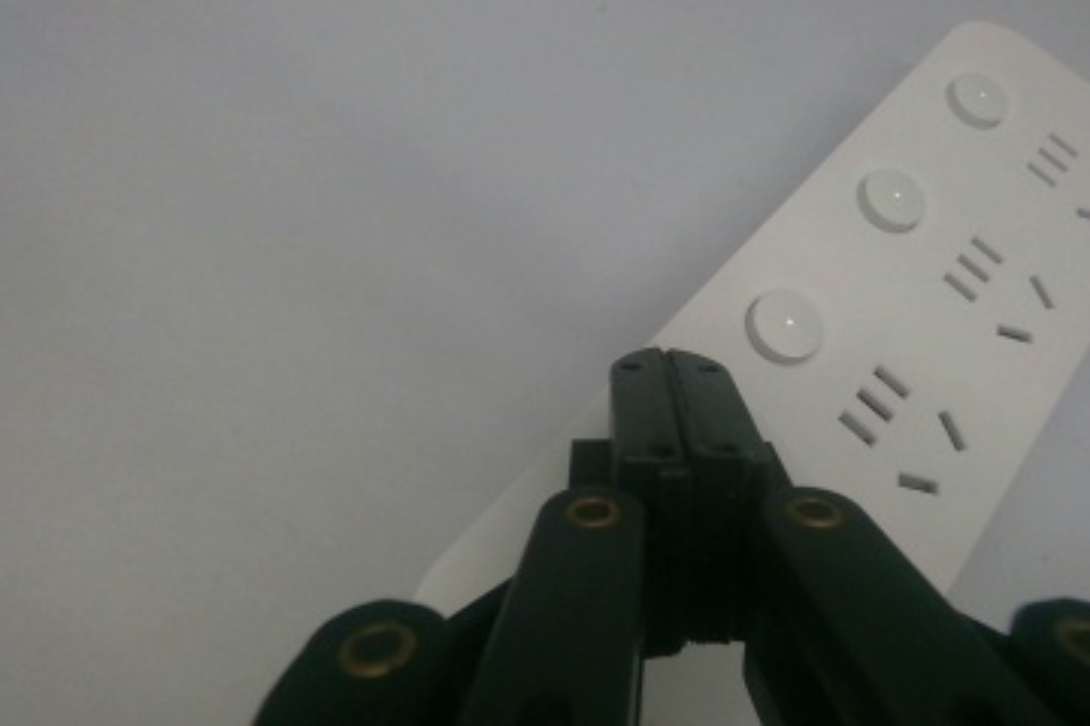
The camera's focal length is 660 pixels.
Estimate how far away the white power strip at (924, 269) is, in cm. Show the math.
True span ≈ 6.8 cm
Endpoints: (808, 182), (1067, 376)
Span in the image = √((1067 − 808)² + (376 − 182)²) = 324 px
Distance = focal length × true span / span in the image = 660 × 6.8 / 324 = 13.9 cm
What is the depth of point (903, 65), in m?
0.210
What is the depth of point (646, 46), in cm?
19.2
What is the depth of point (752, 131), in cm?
18.7
